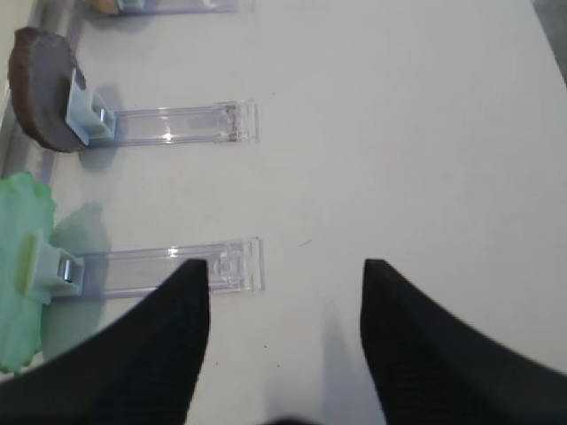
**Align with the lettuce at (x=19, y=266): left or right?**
left

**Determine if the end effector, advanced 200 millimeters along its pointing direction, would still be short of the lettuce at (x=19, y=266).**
No.

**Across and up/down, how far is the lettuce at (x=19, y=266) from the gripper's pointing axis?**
Left by 159 millimeters / down by 66 millimeters.

